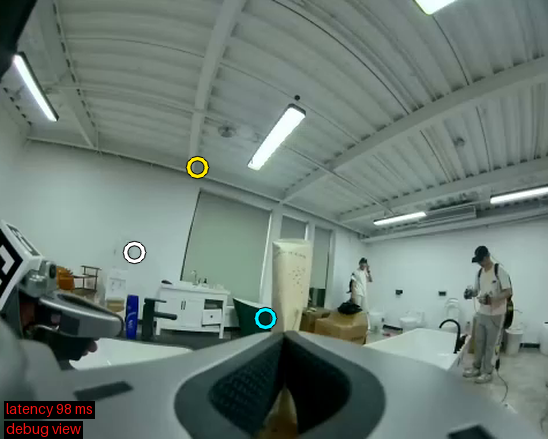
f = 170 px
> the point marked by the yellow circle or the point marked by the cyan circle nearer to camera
I'd say the point marked by the cyan circle.
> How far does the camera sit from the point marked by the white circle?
2.47 m or so.
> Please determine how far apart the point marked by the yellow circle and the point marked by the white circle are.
Somewhere around 1.87 m.
